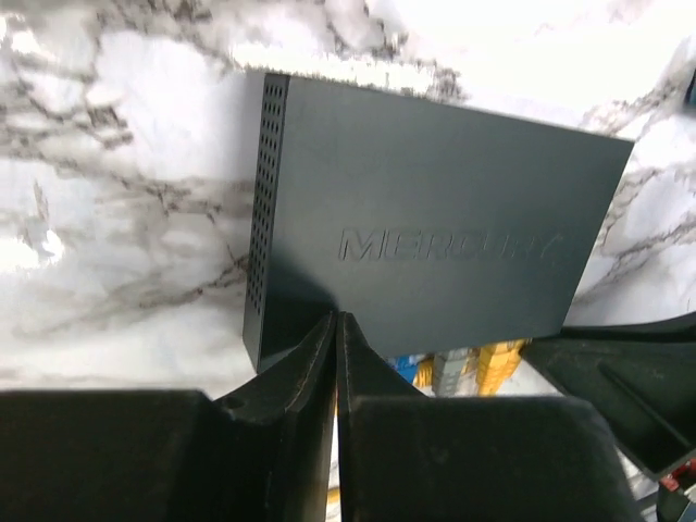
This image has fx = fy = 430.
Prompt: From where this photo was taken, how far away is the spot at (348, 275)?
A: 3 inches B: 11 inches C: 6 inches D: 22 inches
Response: C

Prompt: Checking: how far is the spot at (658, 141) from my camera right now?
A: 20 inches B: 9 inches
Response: B

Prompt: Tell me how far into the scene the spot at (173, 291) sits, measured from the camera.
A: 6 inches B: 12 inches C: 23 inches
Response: A

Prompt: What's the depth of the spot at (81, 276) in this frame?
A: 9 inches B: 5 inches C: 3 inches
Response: B

